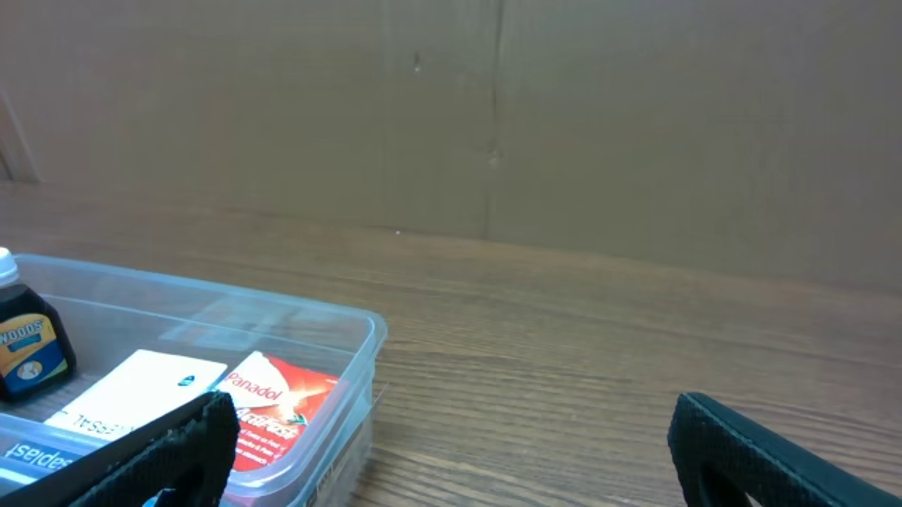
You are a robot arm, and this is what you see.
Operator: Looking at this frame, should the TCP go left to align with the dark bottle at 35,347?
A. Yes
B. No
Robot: A.
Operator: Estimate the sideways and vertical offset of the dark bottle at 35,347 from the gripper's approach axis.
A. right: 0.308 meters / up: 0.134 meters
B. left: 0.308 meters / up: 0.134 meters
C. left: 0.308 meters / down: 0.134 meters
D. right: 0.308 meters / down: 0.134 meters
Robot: C.
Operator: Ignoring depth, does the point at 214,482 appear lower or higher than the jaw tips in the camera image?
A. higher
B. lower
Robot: B.
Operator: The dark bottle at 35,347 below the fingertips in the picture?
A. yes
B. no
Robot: B.
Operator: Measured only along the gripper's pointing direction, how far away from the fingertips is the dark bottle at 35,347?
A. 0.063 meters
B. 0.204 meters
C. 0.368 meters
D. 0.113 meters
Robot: B.
